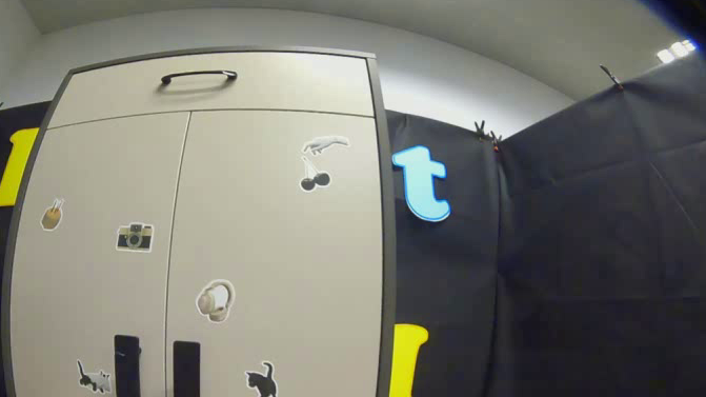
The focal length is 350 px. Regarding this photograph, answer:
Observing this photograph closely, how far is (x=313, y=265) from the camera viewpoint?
384 millimetres

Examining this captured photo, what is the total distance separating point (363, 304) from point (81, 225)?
14.81 inches

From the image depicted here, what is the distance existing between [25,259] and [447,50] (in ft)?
5.275

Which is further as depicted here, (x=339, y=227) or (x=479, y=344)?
(x=479, y=344)

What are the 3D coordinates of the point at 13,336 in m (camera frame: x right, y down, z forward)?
(-0.450, 0.177, 0.240)

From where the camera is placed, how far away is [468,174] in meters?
1.014

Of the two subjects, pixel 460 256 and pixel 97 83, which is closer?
pixel 97 83

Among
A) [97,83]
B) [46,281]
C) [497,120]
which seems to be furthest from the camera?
[497,120]

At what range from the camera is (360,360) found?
0.351m

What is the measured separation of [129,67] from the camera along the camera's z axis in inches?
17.19

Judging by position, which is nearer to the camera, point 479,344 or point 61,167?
point 61,167

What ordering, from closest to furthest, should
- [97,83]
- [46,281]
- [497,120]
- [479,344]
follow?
1. [46,281]
2. [97,83]
3. [479,344]
4. [497,120]

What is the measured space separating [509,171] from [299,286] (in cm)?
80.6

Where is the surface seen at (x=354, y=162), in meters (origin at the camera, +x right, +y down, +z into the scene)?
(0.003, -0.053, 0.441)

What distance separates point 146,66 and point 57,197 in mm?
275

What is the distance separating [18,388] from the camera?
0.703 feet

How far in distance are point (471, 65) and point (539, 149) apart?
2.359 feet

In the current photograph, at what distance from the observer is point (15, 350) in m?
0.234

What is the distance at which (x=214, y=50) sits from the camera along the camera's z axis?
1.542 feet

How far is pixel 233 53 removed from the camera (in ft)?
1.558

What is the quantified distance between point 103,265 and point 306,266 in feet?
0.828

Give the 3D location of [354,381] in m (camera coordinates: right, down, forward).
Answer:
(0.010, 0.238, 0.341)

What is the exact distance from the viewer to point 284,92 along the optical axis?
1.527 feet
